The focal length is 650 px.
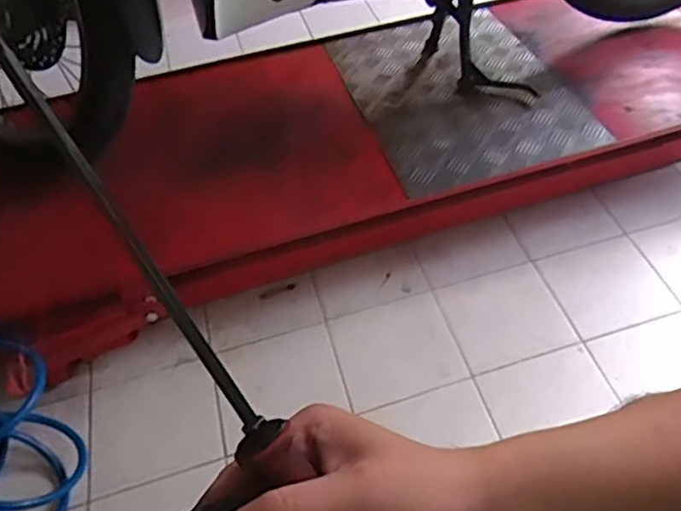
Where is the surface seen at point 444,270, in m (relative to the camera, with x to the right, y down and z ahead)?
(0.194, 0.028, 1.173)

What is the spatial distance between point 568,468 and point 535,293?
0.847 metres

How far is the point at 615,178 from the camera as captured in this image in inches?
48.34

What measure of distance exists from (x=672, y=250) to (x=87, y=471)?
105.1cm

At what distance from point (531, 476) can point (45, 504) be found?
0.825m

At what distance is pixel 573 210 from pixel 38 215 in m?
0.974

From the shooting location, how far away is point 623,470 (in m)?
0.298

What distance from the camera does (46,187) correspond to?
1.207 meters

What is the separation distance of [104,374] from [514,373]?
67.2 centimetres

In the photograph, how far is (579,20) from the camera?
1.322 m

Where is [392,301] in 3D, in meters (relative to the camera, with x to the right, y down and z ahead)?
(0.097, 0.083, 1.143)

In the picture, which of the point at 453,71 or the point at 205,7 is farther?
the point at 453,71

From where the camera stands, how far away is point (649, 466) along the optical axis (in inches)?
11.72

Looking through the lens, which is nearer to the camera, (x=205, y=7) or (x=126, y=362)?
(x=205, y=7)

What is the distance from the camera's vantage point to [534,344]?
1.041 meters

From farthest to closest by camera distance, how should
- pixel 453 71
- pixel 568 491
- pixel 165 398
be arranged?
pixel 453 71
pixel 165 398
pixel 568 491

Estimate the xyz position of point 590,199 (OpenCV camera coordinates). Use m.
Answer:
(0.503, -0.112, 1.247)

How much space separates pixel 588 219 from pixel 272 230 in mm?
610

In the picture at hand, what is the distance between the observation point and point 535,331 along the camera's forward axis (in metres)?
1.057

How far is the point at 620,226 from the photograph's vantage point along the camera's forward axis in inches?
47.08

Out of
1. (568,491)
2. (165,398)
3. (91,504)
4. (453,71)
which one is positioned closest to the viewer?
(568,491)

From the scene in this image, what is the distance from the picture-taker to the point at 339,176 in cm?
110.1

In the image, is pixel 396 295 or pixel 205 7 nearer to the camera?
pixel 205 7
